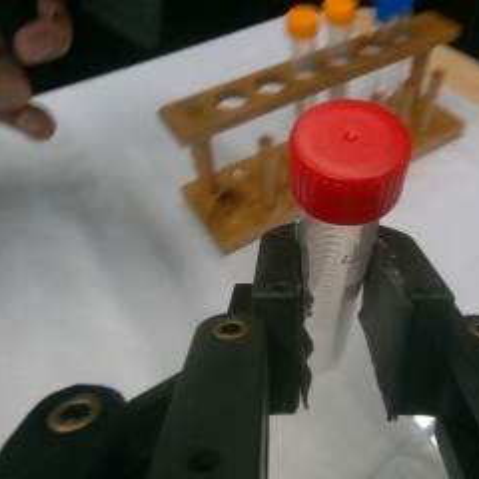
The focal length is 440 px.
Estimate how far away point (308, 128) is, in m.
0.060
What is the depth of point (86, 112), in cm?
41.5
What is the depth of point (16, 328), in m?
0.270
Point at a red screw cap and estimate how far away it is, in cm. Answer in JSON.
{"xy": [348, 144], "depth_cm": 5.8}
